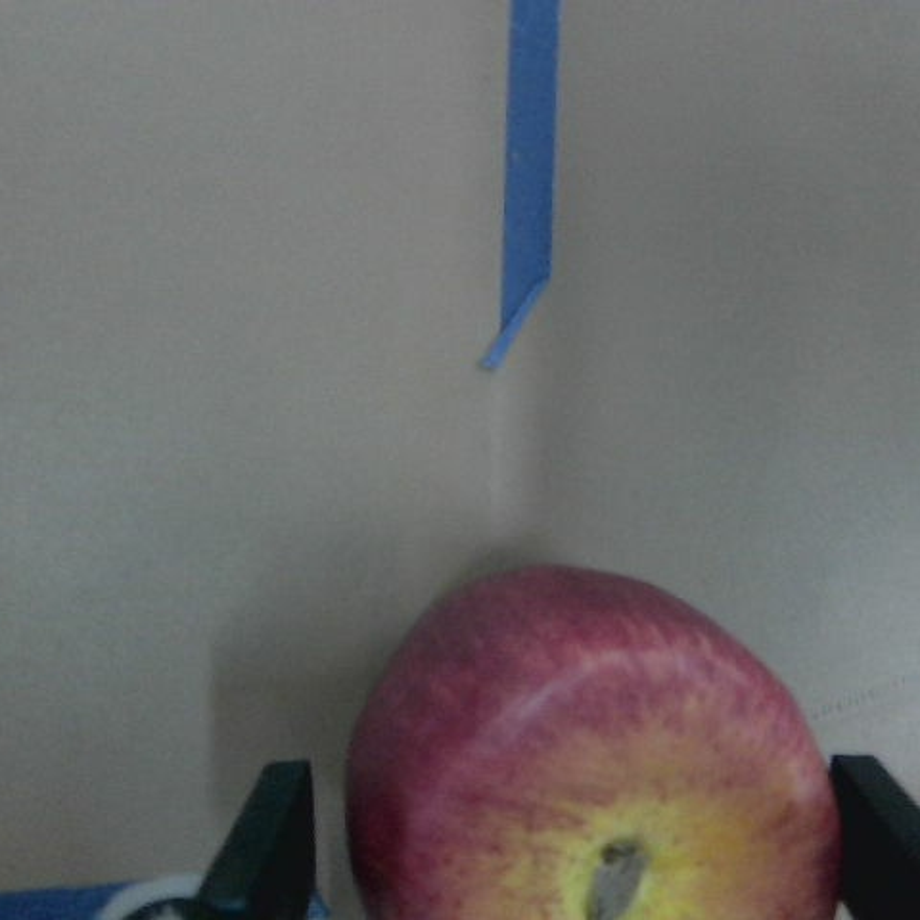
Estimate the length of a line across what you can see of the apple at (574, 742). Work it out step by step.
Physical size: about 7.2 cm
Edges: (351, 742), (813, 742)
Size in pixels = 813 - 351 = 462 px
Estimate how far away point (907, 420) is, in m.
0.195
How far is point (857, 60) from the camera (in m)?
0.187
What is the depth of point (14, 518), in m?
0.156
